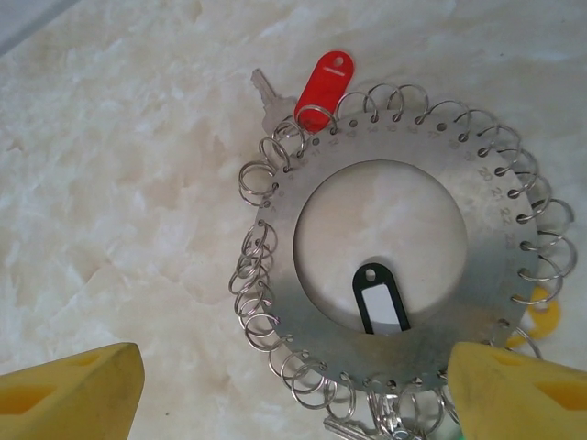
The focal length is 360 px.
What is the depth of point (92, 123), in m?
0.298
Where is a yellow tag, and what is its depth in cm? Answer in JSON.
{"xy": [541, 321], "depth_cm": 15.1}
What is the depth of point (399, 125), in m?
0.188
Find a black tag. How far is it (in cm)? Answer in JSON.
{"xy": [381, 297], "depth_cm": 18.0}
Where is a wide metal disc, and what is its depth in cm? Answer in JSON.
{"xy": [303, 303], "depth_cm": 19.4}
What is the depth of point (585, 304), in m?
0.146
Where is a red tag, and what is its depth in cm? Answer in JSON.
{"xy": [323, 87], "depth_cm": 20.7}
